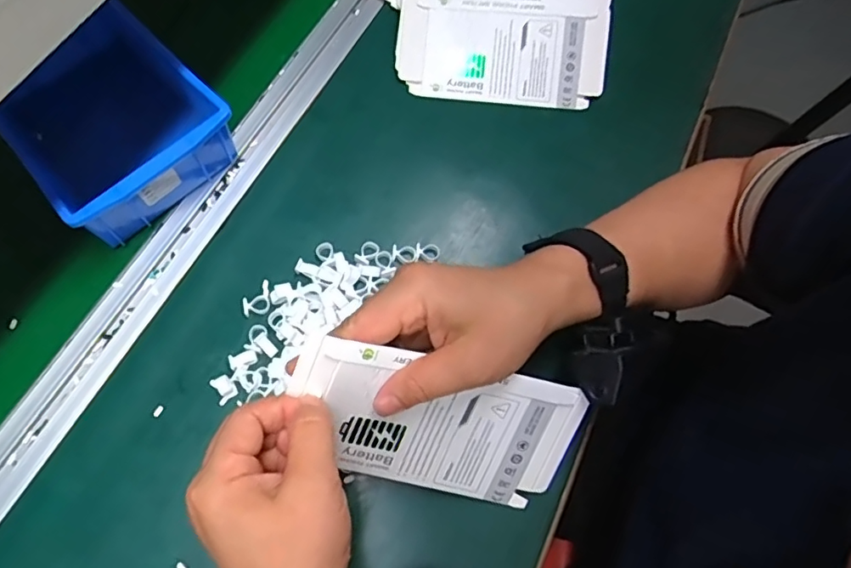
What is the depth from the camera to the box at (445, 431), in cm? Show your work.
Edges: (288, 383), (570, 444)
Physical span across the line of sight ≈ 16.4 cm
Span in pixels = √((570 - 288)² + (444 - 383)²) = 289 px
Focal length ≈ 540 px
Distance = focal length × physical span / span in pixels = 540 × 16.4 / 289 = 30.6 cm
